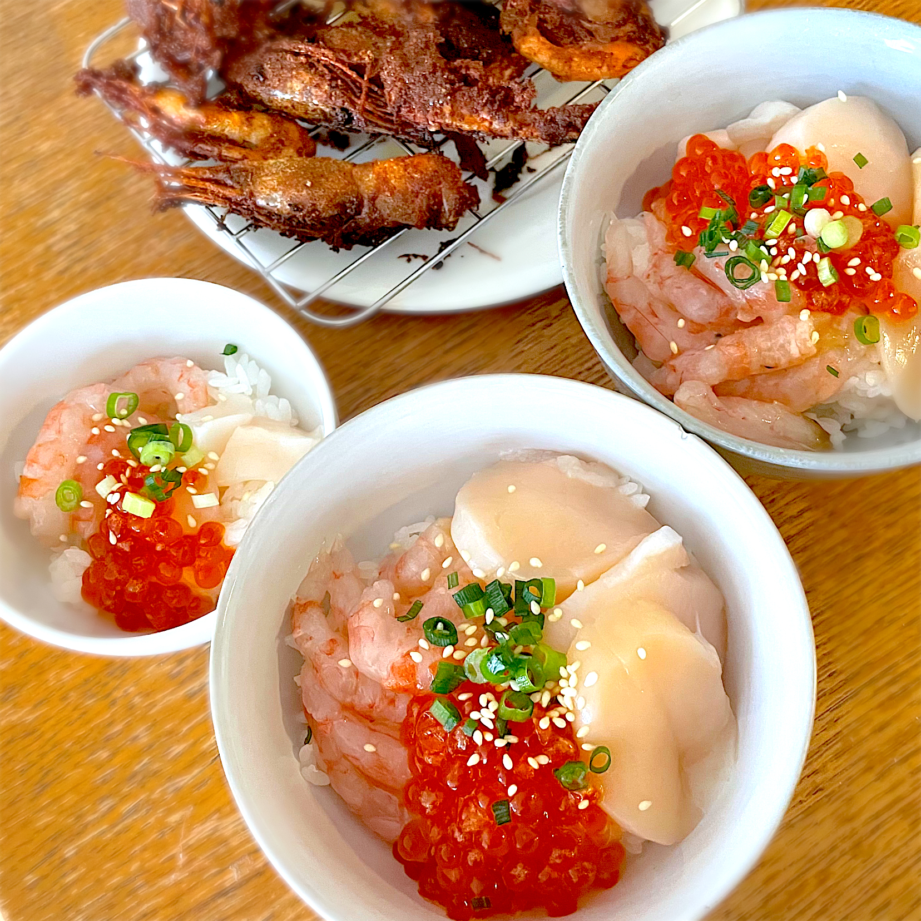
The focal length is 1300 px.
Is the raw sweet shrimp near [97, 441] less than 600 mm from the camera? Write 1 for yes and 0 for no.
1
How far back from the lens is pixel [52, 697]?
341 mm
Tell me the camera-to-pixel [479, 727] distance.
276 mm
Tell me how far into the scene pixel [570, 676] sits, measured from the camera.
277 mm
